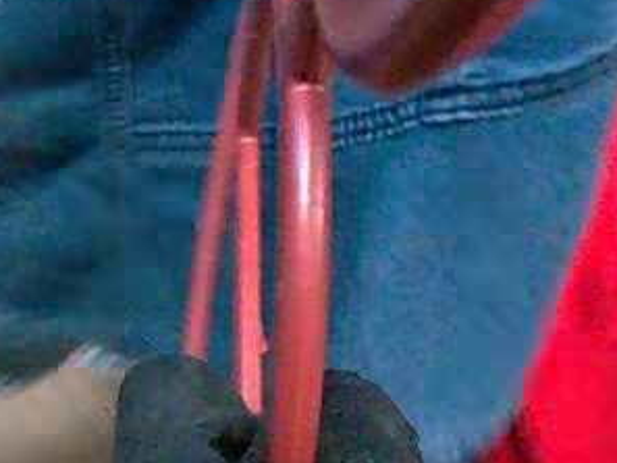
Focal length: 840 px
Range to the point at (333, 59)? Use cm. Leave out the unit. 6.4
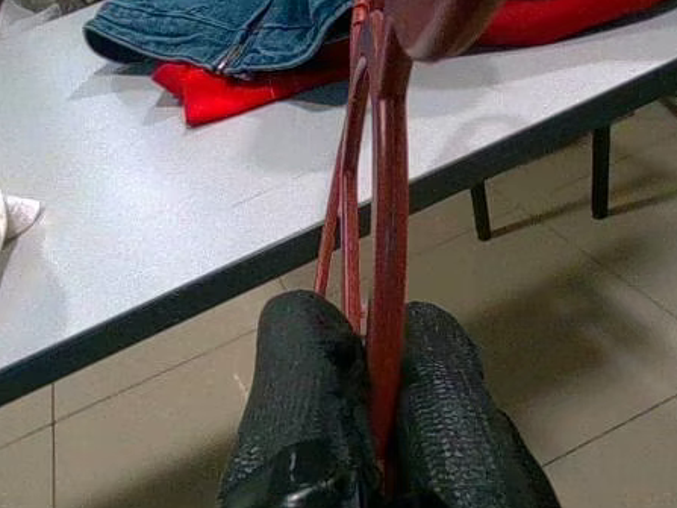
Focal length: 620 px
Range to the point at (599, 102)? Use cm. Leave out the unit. 26.6
